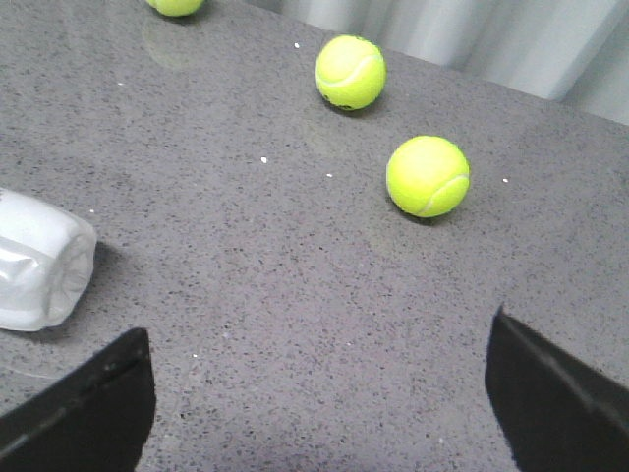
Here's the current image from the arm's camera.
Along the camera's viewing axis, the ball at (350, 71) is 44 cm out.
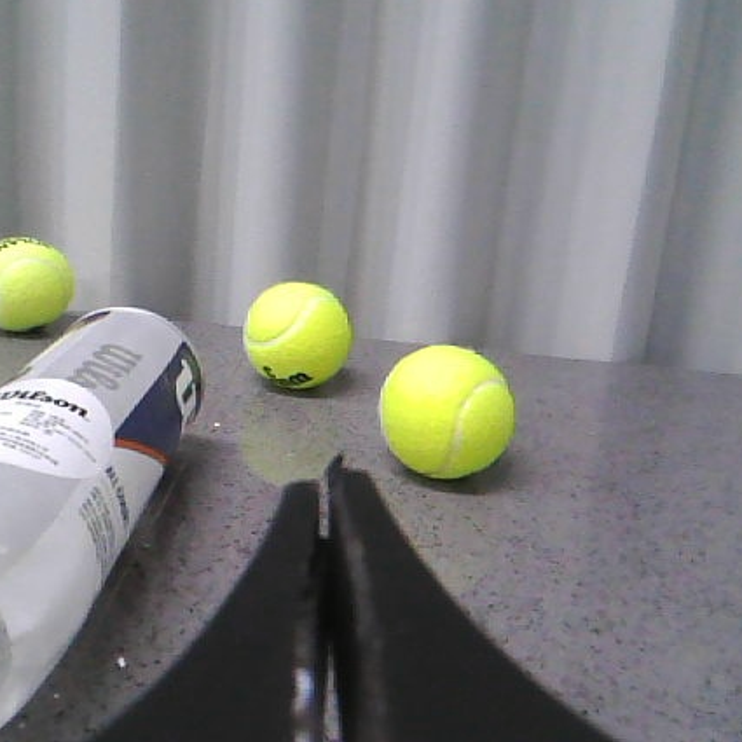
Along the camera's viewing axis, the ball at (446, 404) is 41 cm out.
